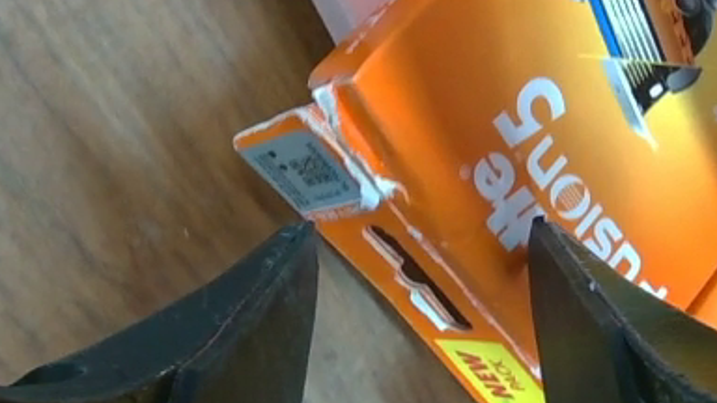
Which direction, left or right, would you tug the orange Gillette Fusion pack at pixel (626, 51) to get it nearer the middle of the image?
left
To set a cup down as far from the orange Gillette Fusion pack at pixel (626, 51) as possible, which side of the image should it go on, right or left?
left
